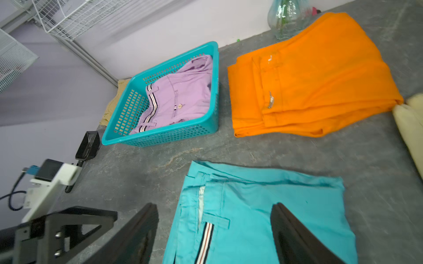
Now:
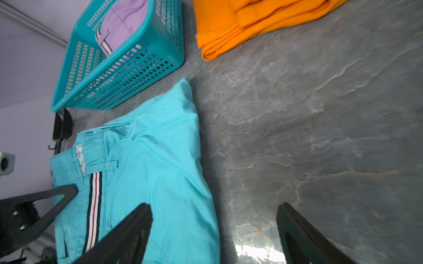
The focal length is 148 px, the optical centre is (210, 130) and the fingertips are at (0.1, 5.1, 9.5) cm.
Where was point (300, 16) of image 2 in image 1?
[304, 133]
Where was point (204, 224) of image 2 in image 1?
out of view
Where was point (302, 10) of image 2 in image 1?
[306, 130]
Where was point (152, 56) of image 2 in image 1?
[199, 127]
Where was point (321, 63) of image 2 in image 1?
[316, 166]
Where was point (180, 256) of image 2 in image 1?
out of view
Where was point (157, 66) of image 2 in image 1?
[199, 131]
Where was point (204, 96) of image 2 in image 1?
[231, 162]
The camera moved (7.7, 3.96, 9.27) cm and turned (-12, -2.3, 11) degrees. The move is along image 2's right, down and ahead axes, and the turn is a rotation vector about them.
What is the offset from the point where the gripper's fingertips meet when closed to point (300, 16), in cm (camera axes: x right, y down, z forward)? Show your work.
In image 1: (304, 133)
Lens distortion: small, but non-square pixels can throw off triangulation
Depth: about 18.7 cm
Right of the camera: about 11.3 cm
Down from the camera: about -13.4 cm
Offset = (right, down, depth) - fingertips = (11.3, -13.4, 18.7) - (0.1, 5.1, 9.5) = (11.2, -18.5, 9.2) cm
Is that point where the fingertips would close? no
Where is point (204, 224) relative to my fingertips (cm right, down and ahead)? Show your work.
In image 1: out of view, so can't triangulate
Depth: about 16.8 cm
Right of the camera: about -0.7 cm
Down from the camera: about 10.0 cm
Offset = (right, down, depth) - fingertips = (-0.7, 10.0, 16.8) - (0.1, 5.1, 9.5) = (-0.8, 4.9, 7.3) cm
Is that point where the fingertips would close? no
